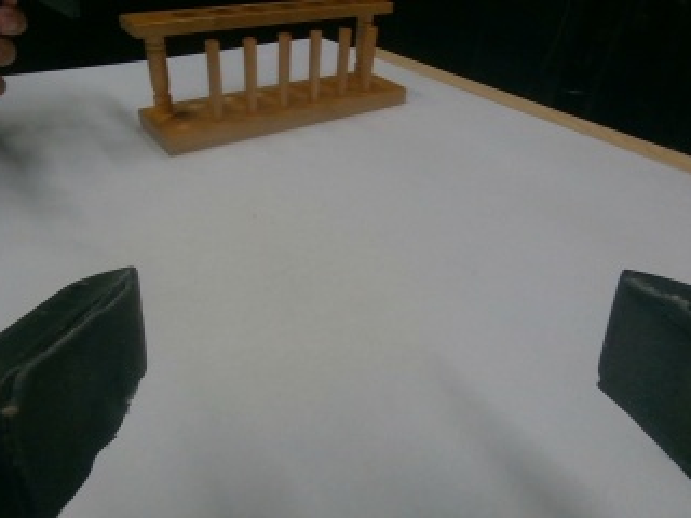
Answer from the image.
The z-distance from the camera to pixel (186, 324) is 21 cm.
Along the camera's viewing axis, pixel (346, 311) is 23 cm out.
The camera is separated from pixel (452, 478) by 16 cm.
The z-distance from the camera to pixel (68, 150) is 34 cm.
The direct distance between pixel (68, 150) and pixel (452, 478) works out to 34 cm.
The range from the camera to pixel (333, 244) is 27 cm.
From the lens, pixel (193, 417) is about 17 cm away.
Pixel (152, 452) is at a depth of 16 cm.
